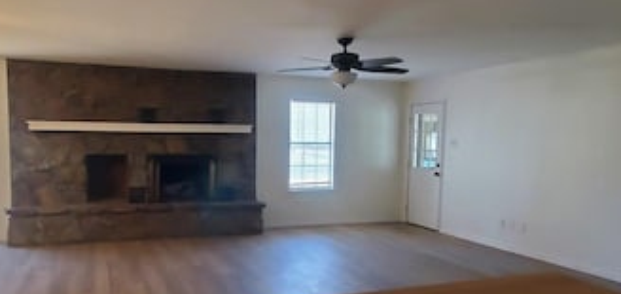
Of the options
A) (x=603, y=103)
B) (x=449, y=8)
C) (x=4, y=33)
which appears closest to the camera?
(x=449, y=8)

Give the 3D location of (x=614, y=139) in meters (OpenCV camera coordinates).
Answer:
(2.95, -0.06, 5.14)

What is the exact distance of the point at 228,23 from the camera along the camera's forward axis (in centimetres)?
408

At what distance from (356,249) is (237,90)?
9.28ft

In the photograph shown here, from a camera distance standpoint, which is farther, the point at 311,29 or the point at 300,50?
the point at 300,50

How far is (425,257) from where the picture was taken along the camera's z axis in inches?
228

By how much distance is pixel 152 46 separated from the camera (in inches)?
200

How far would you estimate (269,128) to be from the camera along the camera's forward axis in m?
7.40

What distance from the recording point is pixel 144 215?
6.38 metres

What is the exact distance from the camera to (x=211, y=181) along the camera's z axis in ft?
23.3

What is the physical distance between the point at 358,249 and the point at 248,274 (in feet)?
5.79

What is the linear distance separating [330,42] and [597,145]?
2927 mm

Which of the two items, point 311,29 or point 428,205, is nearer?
point 311,29

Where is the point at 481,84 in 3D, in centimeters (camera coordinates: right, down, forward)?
(221, -80, 678)

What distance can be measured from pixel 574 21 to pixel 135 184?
209 inches

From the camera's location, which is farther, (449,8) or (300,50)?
(300,50)

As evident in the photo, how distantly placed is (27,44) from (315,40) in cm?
300

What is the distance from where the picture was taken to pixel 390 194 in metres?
8.22

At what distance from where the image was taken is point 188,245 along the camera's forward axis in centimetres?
602

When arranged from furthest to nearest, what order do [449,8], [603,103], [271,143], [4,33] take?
[271,143], [603,103], [4,33], [449,8]

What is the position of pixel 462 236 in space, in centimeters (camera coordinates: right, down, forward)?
(207, 124, 699)

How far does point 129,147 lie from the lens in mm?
6543

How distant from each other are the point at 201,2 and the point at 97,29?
1382 mm
